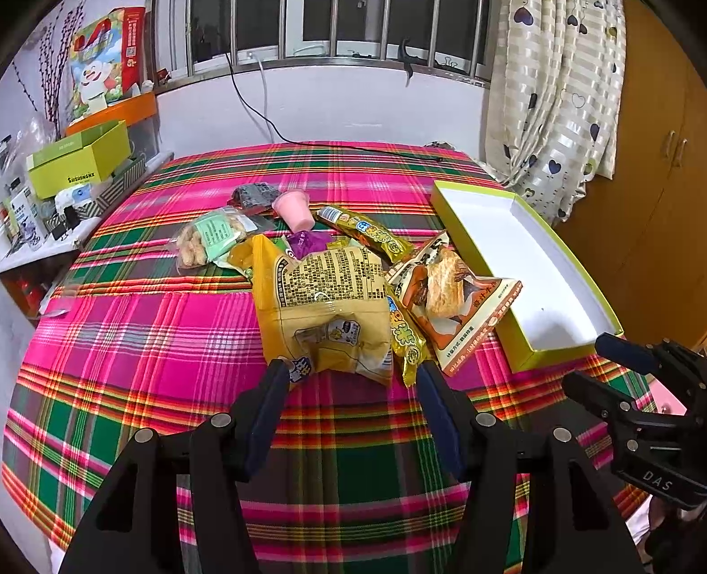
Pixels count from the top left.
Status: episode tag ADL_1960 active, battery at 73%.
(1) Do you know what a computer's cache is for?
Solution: A cache keeps frequently used data close at hand so it can be accessed faster.
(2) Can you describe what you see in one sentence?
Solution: Dark gripper fingers reach toward a pile of snack packets on a plaid-covered table, with an open white-lined tray beside them and a barred window behind.
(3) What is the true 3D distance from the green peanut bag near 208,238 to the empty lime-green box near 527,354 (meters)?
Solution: 0.305 m
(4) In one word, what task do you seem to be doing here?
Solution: Tidying
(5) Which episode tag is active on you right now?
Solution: ADL_1960
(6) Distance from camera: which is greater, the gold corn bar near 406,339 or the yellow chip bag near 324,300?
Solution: the gold corn bar
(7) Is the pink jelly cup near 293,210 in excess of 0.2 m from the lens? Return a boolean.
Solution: true
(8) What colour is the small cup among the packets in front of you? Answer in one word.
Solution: Pink
